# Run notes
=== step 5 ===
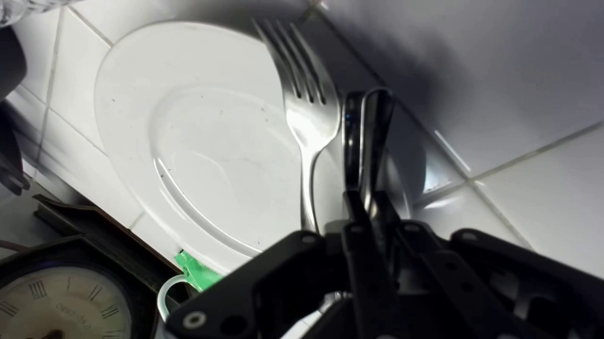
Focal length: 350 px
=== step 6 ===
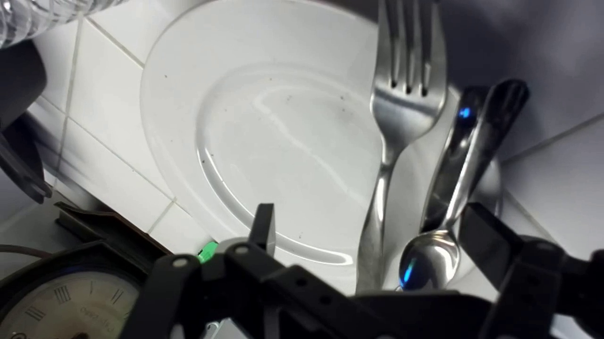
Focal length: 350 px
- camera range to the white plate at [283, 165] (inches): 8.3
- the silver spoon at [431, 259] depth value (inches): 7.0
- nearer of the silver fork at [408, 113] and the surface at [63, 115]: silver fork at [408, 113]
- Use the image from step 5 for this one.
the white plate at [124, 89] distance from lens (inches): 7.9
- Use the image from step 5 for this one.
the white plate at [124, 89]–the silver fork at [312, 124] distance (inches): 4.7
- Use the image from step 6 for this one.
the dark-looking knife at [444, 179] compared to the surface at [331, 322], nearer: surface at [331, 322]
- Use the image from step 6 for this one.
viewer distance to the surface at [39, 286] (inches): 12.8
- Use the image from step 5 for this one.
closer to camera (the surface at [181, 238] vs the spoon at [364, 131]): spoon at [364, 131]
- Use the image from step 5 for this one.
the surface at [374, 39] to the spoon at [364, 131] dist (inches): 1.5
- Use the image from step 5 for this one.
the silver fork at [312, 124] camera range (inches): 6.1
